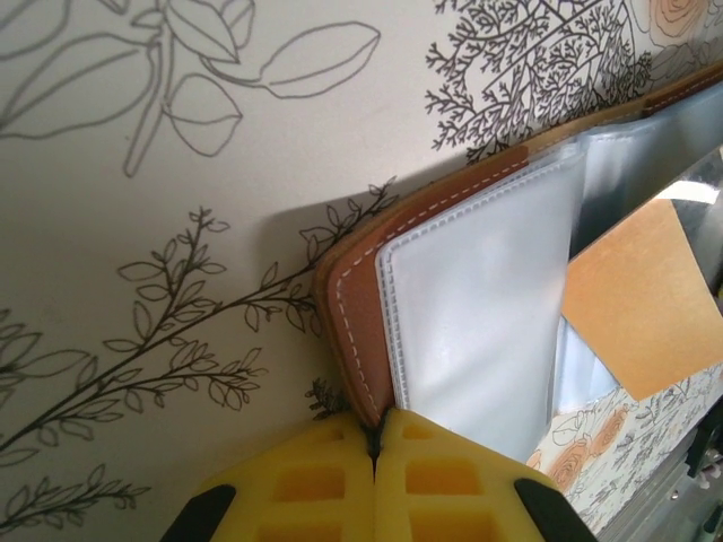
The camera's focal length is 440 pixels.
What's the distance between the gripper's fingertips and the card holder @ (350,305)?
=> 0.037m
